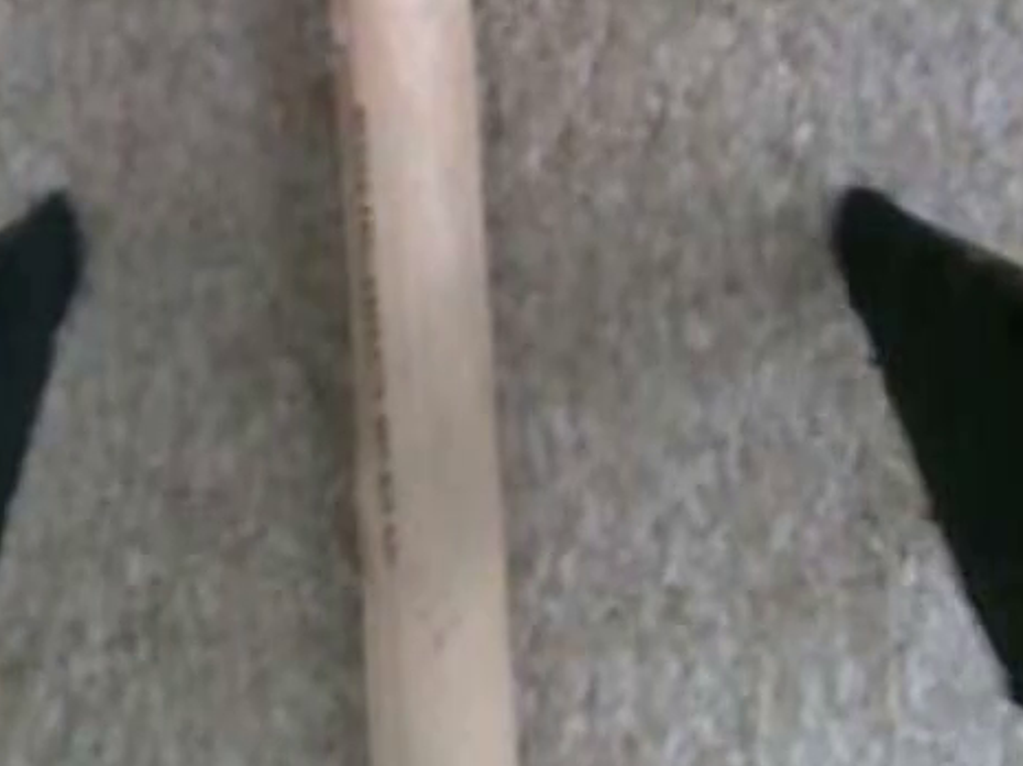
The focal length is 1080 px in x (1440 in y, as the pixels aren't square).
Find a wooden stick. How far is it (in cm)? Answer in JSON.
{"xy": [408, 234], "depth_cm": 11.1}
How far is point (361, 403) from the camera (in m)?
0.12
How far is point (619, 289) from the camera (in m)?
0.12
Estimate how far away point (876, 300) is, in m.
0.12
